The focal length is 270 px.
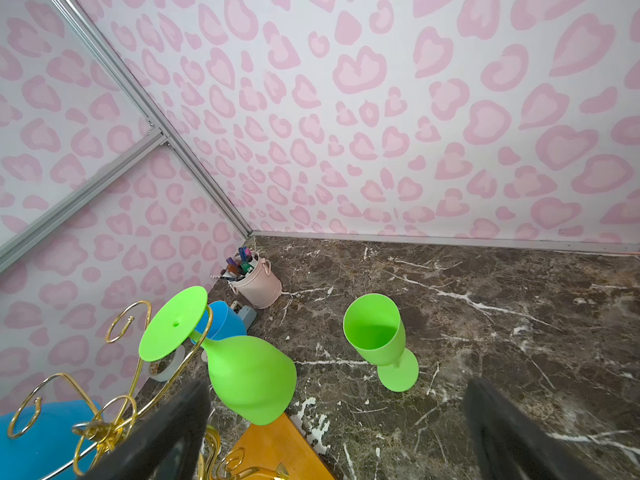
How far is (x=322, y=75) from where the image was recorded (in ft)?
1.652

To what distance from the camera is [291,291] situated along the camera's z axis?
71.3 cm

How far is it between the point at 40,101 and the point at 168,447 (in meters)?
0.831

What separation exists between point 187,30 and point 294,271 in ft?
1.820

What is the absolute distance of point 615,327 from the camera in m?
0.380

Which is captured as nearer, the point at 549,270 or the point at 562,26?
the point at 562,26

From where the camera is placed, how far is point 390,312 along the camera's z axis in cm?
39.4

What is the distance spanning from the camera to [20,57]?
58.0 cm

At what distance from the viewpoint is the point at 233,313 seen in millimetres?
534

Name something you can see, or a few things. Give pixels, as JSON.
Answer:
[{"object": "green wine glass", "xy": [250, 378]}]

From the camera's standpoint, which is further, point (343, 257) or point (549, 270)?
point (343, 257)

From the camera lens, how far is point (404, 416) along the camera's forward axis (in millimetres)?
427

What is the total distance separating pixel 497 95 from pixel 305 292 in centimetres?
54.0

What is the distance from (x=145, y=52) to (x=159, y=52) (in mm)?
44

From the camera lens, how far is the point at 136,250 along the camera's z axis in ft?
2.510

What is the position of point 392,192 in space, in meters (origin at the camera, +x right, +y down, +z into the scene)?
(0.171, -0.103, 0.616)

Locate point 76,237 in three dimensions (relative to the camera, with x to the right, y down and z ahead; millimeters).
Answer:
(-572, -5, 664)

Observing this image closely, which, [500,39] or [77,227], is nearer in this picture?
[500,39]
